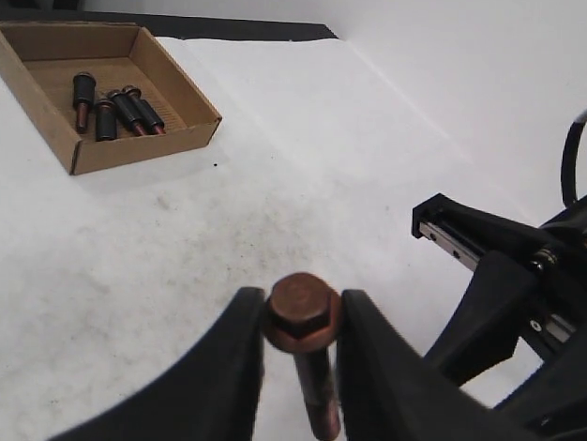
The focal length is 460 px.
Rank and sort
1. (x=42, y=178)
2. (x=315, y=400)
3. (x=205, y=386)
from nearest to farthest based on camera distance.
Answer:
(x=205, y=386) < (x=315, y=400) < (x=42, y=178)

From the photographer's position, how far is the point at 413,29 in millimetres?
769

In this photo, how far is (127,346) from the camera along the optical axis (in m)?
0.321

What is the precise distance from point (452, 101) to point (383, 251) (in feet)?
1.252

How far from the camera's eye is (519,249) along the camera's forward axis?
0.651 feet

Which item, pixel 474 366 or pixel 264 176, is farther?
pixel 264 176

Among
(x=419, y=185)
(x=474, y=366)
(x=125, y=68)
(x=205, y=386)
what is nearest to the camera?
(x=205, y=386)

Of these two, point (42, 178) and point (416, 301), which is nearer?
point (42, 178)

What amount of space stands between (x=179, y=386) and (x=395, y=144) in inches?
25.80

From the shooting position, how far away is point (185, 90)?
19.21 inches

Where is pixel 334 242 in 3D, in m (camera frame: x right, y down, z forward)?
(0.043, 0.023, 0.485)

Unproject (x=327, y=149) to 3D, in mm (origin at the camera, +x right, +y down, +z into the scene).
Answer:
(45, -92, 598)

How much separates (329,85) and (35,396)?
0.585 metres

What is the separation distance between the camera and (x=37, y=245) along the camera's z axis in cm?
33.8

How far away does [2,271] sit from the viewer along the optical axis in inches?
12.40

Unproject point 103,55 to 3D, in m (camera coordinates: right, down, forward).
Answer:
(-0.206, -0.179, 0.500)

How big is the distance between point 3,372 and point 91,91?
0.878ft

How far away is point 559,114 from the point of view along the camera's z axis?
2.186 feet

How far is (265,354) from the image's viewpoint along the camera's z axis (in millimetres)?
366

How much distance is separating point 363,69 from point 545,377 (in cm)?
74.5

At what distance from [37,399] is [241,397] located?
245mm

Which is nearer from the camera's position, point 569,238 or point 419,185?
point 569,238

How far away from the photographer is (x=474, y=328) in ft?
0.566
